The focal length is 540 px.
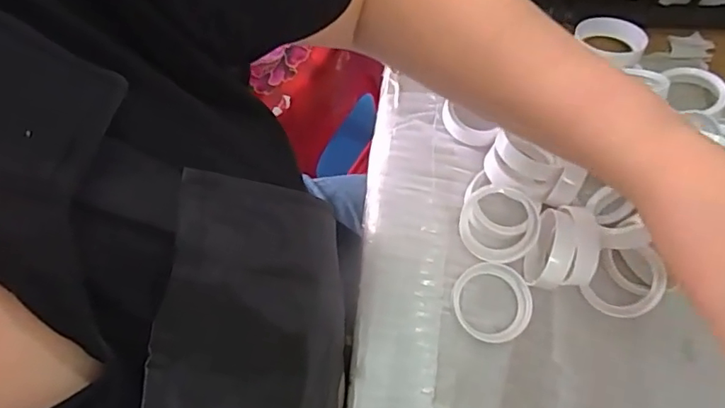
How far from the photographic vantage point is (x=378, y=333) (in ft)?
1.240

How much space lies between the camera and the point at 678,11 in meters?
0.440

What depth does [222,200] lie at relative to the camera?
22.1cm

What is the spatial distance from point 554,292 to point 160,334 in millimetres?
277

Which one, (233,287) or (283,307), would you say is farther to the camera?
(283,307)

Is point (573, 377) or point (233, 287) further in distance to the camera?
point (573, 377)

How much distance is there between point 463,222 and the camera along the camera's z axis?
15.34 inches

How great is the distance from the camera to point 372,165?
424 mm

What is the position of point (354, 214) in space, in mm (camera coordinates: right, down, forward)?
(-9, 12, 580)

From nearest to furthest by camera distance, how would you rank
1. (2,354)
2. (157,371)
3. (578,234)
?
(2,354) → (157,371) → (578,234)

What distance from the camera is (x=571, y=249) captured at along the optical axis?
13.68 inches

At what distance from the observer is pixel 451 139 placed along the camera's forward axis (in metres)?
0.419

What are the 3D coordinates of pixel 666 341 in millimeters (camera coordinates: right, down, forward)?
(205, 93, 367)

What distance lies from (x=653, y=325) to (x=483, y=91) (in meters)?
0.211

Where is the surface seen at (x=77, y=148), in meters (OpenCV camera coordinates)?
(-0.085, -0.017, 0.163)

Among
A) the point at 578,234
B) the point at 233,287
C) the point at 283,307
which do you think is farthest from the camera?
the point at 578,234

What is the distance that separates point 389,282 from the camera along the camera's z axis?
38.8 centimetres

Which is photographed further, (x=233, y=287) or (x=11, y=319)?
(x=233, y=287)

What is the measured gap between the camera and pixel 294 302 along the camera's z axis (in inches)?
9.74

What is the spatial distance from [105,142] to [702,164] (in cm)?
22.9

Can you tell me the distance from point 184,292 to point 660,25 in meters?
0.429

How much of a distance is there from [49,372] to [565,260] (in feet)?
0.950

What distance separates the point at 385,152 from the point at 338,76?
14.91 inches
